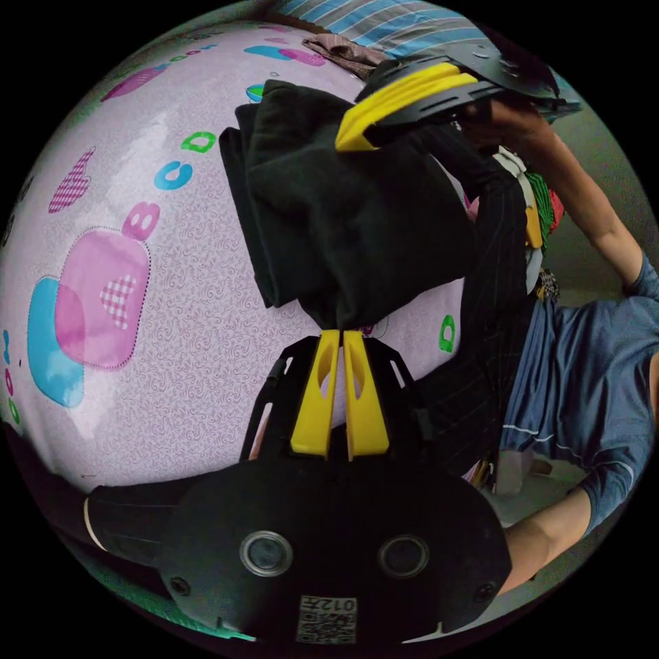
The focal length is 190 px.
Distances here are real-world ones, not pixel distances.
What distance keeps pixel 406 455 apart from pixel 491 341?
405 mm

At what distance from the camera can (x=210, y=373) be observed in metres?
0.170

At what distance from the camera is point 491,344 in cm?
31.7

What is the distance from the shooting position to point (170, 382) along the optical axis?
148 mm

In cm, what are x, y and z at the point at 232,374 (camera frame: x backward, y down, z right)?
(-18.3, 4.1, -10.4)

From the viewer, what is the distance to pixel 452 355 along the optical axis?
17.28 inches

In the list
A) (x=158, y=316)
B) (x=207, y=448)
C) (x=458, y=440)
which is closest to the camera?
(x=158, y=316)

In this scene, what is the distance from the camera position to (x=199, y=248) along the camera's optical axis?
0.153 metres

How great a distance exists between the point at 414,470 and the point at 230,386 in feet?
0.619

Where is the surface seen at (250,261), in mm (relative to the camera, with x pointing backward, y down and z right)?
(-184, -77, -85)

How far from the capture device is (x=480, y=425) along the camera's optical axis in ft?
0.795

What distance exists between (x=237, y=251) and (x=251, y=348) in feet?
0.336

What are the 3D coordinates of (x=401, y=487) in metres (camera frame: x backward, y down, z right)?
(-0.044, 0.045, 0.021)

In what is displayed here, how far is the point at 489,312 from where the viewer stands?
1.180ft

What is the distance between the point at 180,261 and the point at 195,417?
0.520 feet

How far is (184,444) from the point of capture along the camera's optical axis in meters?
0.153

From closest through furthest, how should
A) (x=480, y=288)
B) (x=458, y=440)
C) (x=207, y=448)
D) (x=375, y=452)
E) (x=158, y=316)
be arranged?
(x=375, y=452) → (x=158, y=316) → (x=207, y=448) → (x=458, y=440) → (x=480, y=288)

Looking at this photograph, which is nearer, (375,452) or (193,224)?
(375,452)

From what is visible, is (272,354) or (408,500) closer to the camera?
(408,500)

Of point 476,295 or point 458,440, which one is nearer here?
point 458,440

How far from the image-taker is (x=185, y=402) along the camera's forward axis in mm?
156

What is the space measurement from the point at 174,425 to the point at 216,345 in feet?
0.335

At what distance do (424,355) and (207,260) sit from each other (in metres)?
0.389
